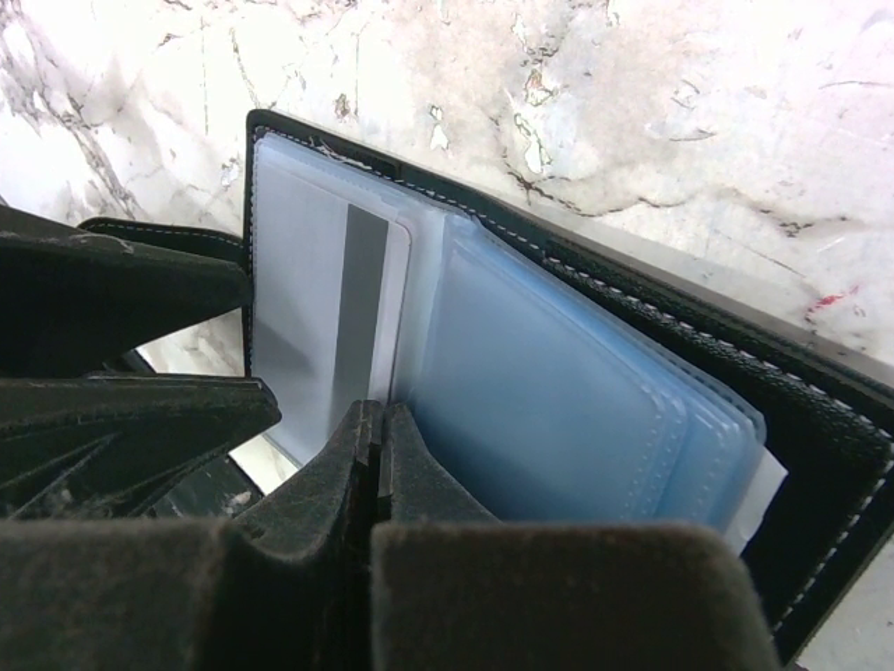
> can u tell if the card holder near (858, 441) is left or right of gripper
Compared with the jaws, the card holder near (858, 441) is off to the right.
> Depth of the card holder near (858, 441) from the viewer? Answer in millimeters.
The z-distance from the camera to the card holder near (858, 441) is 80 millimeters.
